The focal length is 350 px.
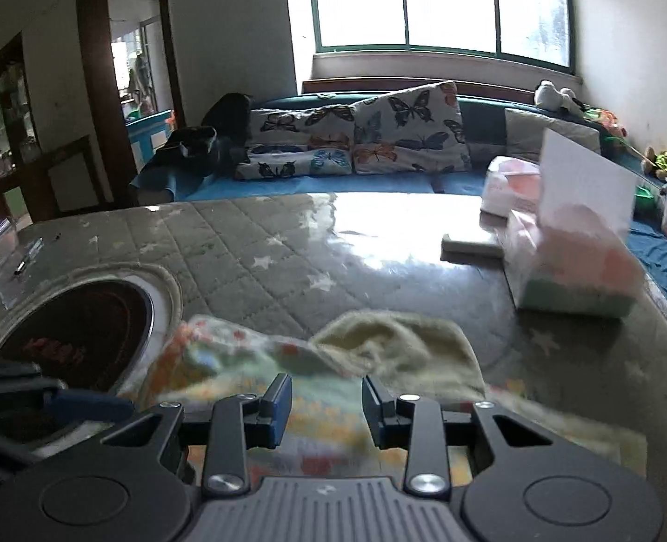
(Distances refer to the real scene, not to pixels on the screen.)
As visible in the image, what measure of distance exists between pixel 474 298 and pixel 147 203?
151.6cm

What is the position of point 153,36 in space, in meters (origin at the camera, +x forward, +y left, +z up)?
(3.039, 2.131, 2.906)

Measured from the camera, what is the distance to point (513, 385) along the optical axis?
0.197m

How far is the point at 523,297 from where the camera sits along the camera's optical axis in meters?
0.250

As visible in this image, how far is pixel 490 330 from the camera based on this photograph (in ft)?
0.800

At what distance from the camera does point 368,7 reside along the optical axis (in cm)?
207.0

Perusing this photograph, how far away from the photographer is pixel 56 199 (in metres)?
2.416

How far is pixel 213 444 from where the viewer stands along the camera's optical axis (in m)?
0.065

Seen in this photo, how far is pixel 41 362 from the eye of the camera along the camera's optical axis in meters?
0.239

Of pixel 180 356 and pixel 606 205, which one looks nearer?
pixel 180 356

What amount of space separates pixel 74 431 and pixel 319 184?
140.6 cm

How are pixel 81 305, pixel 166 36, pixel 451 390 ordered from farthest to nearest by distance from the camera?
pixel 166 36 > pixel 81 305 > pixel 451 390

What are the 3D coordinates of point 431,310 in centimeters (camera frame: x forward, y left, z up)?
(26.9, -7.9, -3.1)

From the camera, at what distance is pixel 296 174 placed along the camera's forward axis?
1627 millimetres

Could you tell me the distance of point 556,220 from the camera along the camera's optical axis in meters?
0.246

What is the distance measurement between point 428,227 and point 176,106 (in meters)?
2.212

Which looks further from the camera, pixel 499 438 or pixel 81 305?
pixel 81 305

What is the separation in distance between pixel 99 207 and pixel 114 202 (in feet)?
0.569

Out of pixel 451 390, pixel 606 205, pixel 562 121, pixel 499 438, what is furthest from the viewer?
pixel 562 121

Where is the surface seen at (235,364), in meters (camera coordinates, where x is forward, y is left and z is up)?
(0.204, 0.062, -0.058)

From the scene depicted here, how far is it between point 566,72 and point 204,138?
2.689 metres

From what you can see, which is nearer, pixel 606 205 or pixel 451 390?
pixel 451 390

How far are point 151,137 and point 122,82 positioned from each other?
894mm
